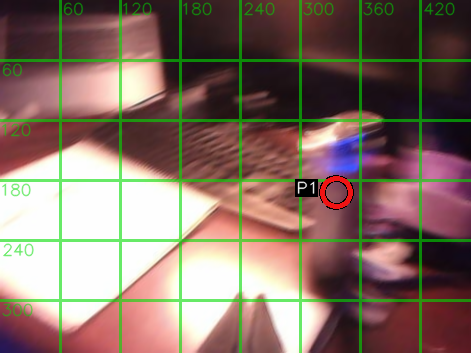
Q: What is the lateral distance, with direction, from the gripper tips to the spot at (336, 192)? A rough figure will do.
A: right by 5 cm
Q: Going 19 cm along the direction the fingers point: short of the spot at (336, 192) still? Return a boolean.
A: true
